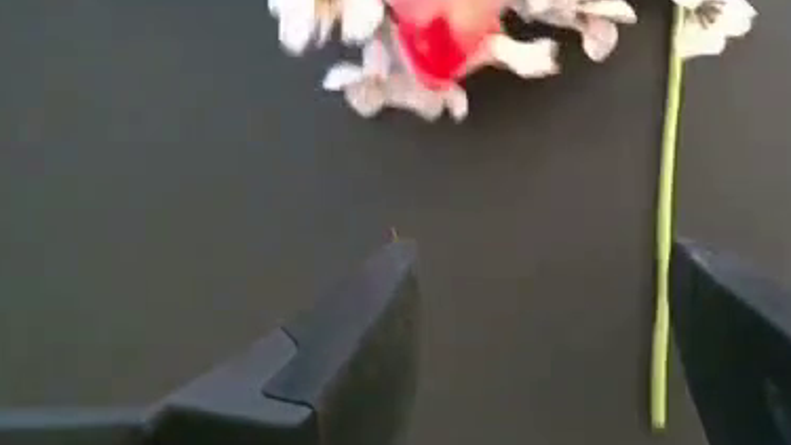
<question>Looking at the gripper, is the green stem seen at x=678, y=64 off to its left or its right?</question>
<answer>Right</answer>
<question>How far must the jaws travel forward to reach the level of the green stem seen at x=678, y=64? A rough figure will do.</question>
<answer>Around 15 cm</answer>
